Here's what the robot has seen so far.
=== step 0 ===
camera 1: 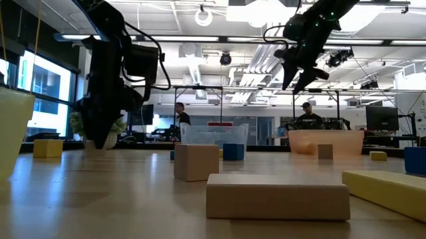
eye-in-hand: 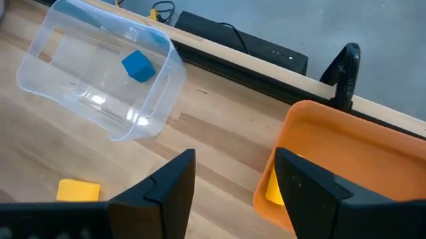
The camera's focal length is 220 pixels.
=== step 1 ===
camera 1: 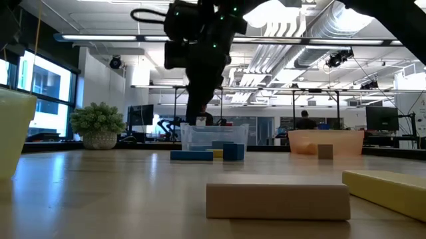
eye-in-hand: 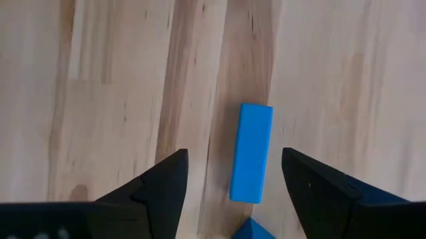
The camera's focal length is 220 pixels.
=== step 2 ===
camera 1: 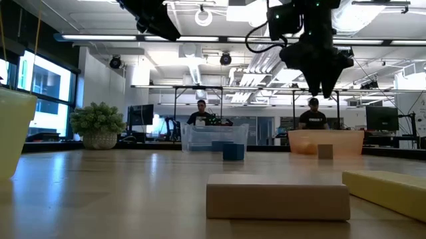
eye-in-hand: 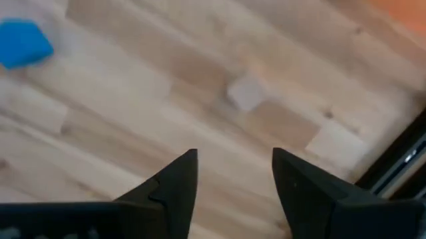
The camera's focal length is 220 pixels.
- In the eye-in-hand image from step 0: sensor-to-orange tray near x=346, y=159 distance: 26.5 centimetres
